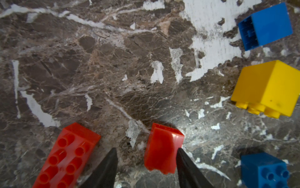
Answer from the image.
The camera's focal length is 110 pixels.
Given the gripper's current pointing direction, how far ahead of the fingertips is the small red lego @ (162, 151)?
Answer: ~0.009 m
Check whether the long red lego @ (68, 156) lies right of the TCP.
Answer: No
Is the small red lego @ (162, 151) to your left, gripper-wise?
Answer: No
